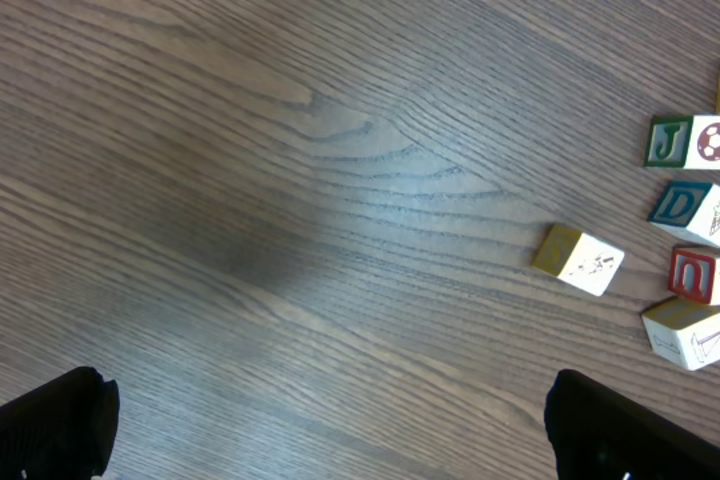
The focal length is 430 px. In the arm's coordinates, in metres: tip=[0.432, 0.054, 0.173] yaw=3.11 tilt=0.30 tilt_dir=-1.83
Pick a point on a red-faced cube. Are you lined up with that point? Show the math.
Red-faced cube: pixel (704, 268)
Going straight down, the gripper lands at: (295, 247)
Offset right in the picture ≈ 0.251 m
Offset up in the picture ≈ -0.010 m
Picture right, in the arm's axes = (cos(yaw), sin(yaw)) = (cos(3.11), sin(3.11)) = (-1.000, 0.032)
Picture up, in the arm's axes = (-sin(yaw), cos(yaw)) = (-0.032, -1.000)
Move = offset right × picture right + offset up × picture up = 0.251 × (-1.000, 0.032) + (-0.010) × (-0.032, -1.000) = (-0.251, 0.018) m
Target = tip + move = (0.432, 0.054) + (-0.251, 0.018) = (0.181, 0.072) m
Length of the move = √((-0.251)² + 0.018²) = 0.252 m
Lined up (within 0.02 m)? 0.252 ≥ 0.02, so no
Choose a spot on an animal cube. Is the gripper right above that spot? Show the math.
Animal cube: pixel (576, 258)
Going straight down, the gripper lands at: (295, 247)
Offset right in the picture ≈ 0.162 m
Offset up in the picture ≈ -0.001 m
Picture right, in the arm's axes = (cos(yaw), sin(yaw)) = (cos(3.11), sin(3.11)) = (-1.000, 0.032)
Picture up, in the arm's axes = (-sin(yaw), cos(yaw)) = (-0.032, -1.000)
Move = offset right × picture right + offset up × picture up = 0.162 × (-1.000, 0.032) + (-0.001) × (-0.032, -1.000) = (-0.162, 0.006) m
Target = tip + move = (0.432, 0.054) + (-0.162, 0.006) = (0.270, 0.060) m
Length of the move = √((-0.162)² + 0.006²) = 0.162 m
Lined up (within 0.02 m)? 0.162 ≥ 0.02, so no
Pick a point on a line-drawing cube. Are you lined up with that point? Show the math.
Line-drawing cube: pixel (695, 208)
Going straight down, the gripper lands at: (295, 247)
Offset right in the picture ≈ 0.234 m
Offset up in the picture ≈ 0.027 m
Picture right, in the arm's axes = (cos(yaw), sin(yaw)) = (cos(3.11), sin(3.11)) = (-1.000, 0.032)
Picture up, in the arm's axes = (-sin(yaw), cos(yaw)) = (-0.032, -1.000)
Move = offset right × picture right + offset up × picture up = 0.234 × (-1.000, 0.032) + 0.027 × (-0.032, -1.000) = (-0.235, -0.020) m
Target = tip + move = (0.432, 0.054) + (-0.235, -0.020) = (0.197, 0.034) m
Length of the move = √((-0.235)² + (-0.020)²) = 0.236 m
Lined up (within 0.02 m)? 0.236 ≥ 0.02, so no
